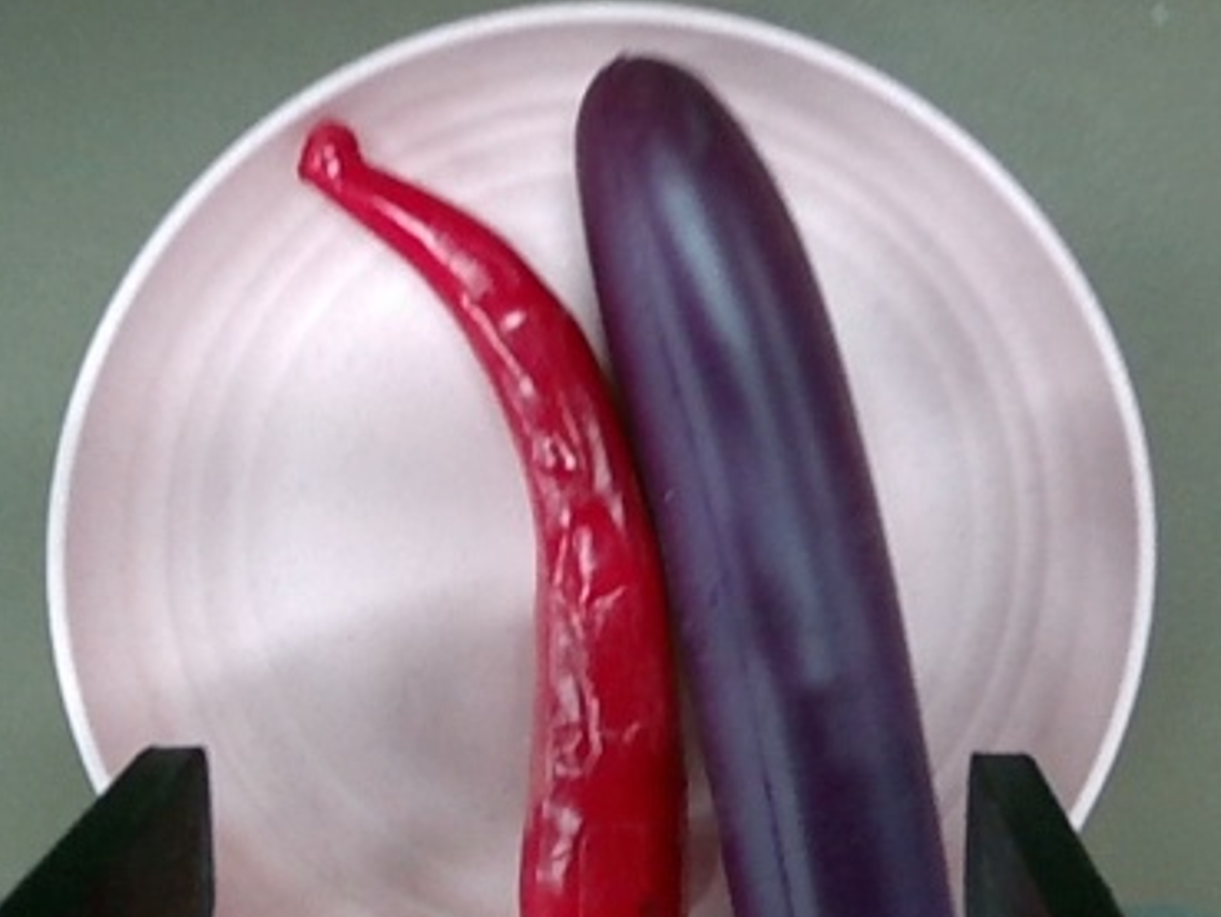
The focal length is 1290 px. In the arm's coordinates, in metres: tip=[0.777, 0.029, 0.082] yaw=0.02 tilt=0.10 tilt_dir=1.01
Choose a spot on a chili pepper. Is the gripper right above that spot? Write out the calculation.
Chili pepper: at (603, 898)
Spot straight below the gripper: (599, 649)
Error right in the picture ≈ 0.000 m
Error up in the picture ≈ -0.041 m
Picture right, in the arm's axes = (cos(yaw), sin(yaw)) = (cos(0.02), sin(0.02)) = (1.000, 0.020)
Picture up, in the arm's axes = (-sin(yaw), cos(yaw)) = (-0.020, 1.000)
Move = error right × picture right + error up × picture up = 0.000 × (1.000, 0.020) + (-0.041) × (-0.020, 1.000) = (0.001, -0.041) m
Target = tip + move = (0.777, 0.029) + (0.001, -0.041) = (0.778, -0.012) m
Length of the move = √(0.001² + (-0.041)²) = 0.041 m
Lined up (within 0.02 m)? 0.041 ≥ 0.02, so no
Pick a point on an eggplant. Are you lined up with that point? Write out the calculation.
Eggplant: at (719, 336)
Spot straight below the gripper: (599, 649)
Error right in the picture ≈ 0.021 m
Error up in the picture ≈ 0.056 m
Picture right, in the arm's axes = (cos(yaw), sin(yaw)) = (cos(0.02), sin(0.02)) = (1.000, 0.020)
Picture up, in the arm's axes = (-sin(yaw), cos(yaw)) = (-0.020, 1.000)
Move = error right × picture right + error up × picture up = 0.021 × (1.000, 0.020) + 0.056 × (-0.020, 1.000) = (0.020, 0.056) m
Target = tip + move = (0.777, 0.029) + (0.020, 0.056) = (0.797, 0.085) m
Length of the move = √(0.020² + 0.056²) = 0.059 m
Lined up (within 0.02 m)? 0.059 ≥ 0.02, so no
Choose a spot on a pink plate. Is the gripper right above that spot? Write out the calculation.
Pink plate: at (286, 518)
Spot straight below the gripper: (599, 649)
Error right in the picture ≈ -0.059 m
Error up in the picture ≈ 0.021 m
Picture right, in the arm's axes = (cos(yaw), sin(yaw)) = (cos(0.02), sin(0.02)) = (1.000, 0.020)
Picture up, in the arm's axes = (-sin(yaw), cos(yaw)) = (-0.020, 1.000)
Move = error right × picture right + error up × picture up = -0.059 × (1.000, 0.020) + 0.021 × (-0.020, 1.000) = (-0.059, 0.020) m
Target = tip + move = (0.777, 0.029) + (-0.059, 0.020) = (0.718, 0.049) m
Length of the move = √((-0.059)² + 0.020²) = 0.062 m
Lined up (within 0.02 m)? 0.062 ≥ 0.02, so no
